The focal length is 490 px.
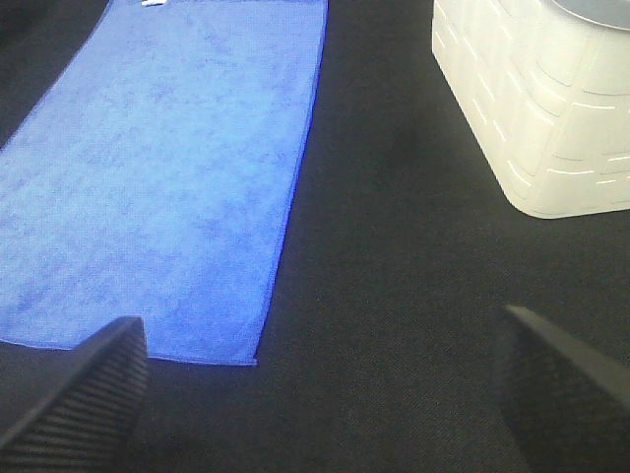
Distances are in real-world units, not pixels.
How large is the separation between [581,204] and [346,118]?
9.30 inches

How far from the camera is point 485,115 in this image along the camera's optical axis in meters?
0.444

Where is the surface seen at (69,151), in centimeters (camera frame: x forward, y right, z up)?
(50.5, -25.0, 6.9)

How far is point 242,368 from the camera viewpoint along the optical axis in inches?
14.07

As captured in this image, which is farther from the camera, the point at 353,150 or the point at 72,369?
the point at 353,150

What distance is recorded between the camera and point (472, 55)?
1.469 ft

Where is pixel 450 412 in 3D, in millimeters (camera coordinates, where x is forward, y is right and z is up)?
(333, 91, -129)

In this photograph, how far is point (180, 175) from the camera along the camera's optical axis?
0.477m

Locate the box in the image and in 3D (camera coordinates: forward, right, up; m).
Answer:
(545, 99), at (0.331, 0.153, 0.080)

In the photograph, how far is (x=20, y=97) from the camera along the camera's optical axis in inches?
21.95

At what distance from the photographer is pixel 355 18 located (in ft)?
2.079

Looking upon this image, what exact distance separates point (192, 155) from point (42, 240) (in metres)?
0.154

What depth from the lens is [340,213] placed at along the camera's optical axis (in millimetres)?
442

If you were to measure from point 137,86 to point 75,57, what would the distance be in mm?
105

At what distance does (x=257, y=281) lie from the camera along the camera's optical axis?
0.402 metres

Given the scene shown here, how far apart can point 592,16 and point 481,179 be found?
20.0 cm

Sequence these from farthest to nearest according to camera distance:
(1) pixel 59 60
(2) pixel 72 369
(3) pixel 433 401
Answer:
(1) pixel 59 60 > (3) pixel 433 401 > (2) pixel 72 369

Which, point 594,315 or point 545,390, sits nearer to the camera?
point 545,390
